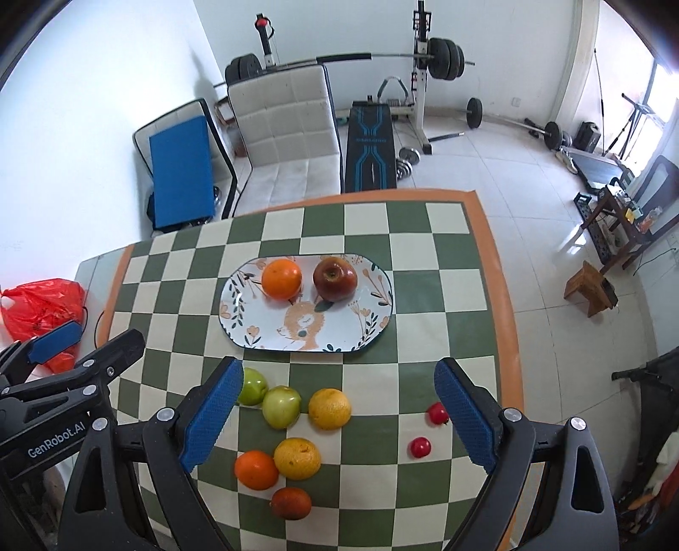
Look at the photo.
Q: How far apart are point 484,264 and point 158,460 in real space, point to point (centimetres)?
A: 49.3cm
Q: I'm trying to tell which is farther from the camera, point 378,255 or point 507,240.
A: point 507,240
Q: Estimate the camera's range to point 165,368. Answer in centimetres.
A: 40.5cm
